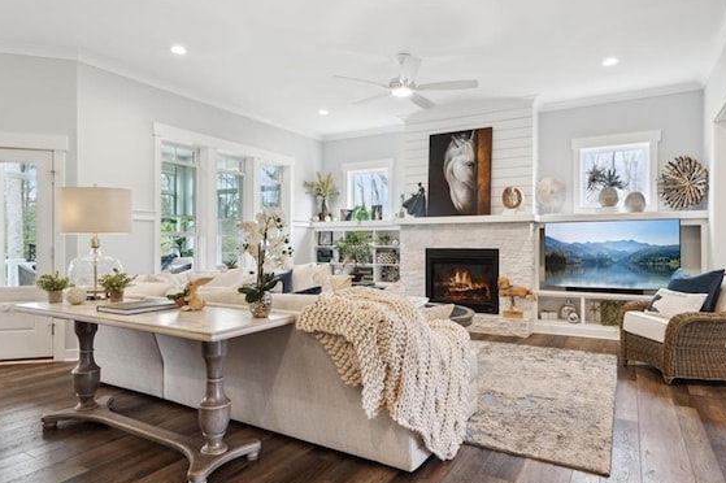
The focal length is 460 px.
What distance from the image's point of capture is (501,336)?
5.46 metres

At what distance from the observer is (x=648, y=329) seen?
3.87 m

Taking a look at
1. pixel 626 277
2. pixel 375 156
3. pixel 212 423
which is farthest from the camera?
pixel 375 156

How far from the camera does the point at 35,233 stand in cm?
447

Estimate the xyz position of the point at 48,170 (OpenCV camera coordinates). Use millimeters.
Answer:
(-3010, -676, 4449)

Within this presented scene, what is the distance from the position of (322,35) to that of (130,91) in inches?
89.7

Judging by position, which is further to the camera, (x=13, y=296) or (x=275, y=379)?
(x=13, y=296)

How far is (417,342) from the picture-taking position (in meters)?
2.16

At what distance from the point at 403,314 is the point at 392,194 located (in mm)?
5196

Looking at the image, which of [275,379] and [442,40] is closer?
[275,379]

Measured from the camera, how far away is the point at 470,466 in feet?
7.46

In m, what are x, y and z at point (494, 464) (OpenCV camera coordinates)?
(0.66, 1.13, 2.30)

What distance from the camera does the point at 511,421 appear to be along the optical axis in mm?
2814

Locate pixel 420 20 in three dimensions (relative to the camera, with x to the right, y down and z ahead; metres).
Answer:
(0.46, -1.79, 3.74)

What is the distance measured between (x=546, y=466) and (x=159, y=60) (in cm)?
474

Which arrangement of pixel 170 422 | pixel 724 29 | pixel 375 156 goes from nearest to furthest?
pixel 170 422 < pixel 724 29 < pixel 375 156

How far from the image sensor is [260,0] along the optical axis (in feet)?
11.4

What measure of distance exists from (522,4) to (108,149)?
407 centimetres

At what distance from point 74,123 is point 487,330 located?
16.4 ft

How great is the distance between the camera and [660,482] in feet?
6.90

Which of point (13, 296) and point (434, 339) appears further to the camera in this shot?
point (13, 296)

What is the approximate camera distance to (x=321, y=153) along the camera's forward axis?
7.91m

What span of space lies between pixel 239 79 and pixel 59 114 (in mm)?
1785
